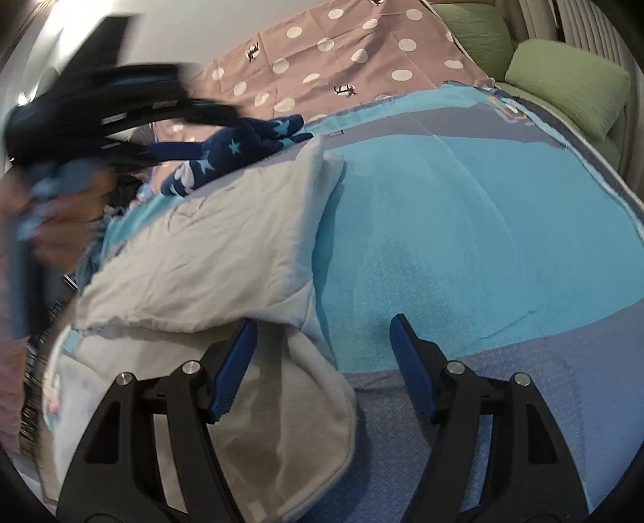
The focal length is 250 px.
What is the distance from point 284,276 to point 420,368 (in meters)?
0.084

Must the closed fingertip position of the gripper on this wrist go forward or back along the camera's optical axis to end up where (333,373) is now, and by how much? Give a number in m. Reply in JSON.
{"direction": "back", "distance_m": 0.033}

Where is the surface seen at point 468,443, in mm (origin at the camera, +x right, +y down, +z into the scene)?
(36, 47, 40)

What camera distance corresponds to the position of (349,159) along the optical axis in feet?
0.803

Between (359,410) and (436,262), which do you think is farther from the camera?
(436,262)

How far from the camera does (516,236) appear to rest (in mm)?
127

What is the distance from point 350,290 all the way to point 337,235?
0.157ft

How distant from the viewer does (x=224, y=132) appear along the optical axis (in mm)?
364

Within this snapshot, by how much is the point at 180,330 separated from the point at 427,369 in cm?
15.2

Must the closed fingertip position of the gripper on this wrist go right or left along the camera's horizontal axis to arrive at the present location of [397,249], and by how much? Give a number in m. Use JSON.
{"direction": "right", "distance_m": 0.044}

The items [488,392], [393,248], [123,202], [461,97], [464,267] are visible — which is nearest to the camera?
[488,392]

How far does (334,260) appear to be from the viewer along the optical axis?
15.8 centimetres

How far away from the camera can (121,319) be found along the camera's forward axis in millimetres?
178

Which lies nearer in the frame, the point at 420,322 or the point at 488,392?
the point at 488,392

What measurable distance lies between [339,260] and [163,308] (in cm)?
14.4

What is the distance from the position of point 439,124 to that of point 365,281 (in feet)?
0.907

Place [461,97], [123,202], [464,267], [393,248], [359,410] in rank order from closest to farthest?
[359,410] → [464,267] → [393,248] → [461,97] → [123,202]

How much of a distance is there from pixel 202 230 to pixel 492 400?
0.276 m

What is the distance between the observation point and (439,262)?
0.425 feet

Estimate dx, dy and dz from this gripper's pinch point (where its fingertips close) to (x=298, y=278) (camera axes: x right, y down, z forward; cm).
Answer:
(-1.4, -2.4, 0.4)

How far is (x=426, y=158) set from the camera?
0.684 feet

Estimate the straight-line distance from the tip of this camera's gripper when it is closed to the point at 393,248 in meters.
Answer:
0.061

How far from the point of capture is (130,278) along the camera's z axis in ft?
0.798

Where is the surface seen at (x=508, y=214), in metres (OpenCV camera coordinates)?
(0.136, -0.030, 0.142)

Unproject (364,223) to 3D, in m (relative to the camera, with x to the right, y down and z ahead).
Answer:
(0.029, -0.022, 0.172)

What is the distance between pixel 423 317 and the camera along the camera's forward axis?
11.2 cm

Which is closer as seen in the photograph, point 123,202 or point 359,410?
point 359,410
